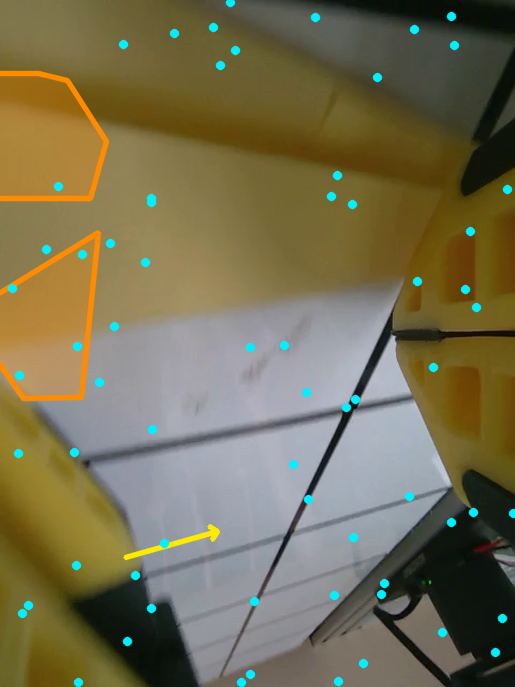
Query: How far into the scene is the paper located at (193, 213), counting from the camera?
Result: Close to 7.1 centimeters.
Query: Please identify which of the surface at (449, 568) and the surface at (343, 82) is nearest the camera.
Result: I'd say the surface at (343, 82).
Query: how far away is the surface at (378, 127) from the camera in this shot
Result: I'd say 7.0 centimeters.
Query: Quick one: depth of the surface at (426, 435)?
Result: It's 17.2 centimeters away.
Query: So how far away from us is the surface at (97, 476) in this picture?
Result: 11.6 centimeters or so.
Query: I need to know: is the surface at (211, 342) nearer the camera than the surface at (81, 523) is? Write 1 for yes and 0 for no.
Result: 0
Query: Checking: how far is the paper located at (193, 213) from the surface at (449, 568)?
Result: I'd say 36.3 centimeters.
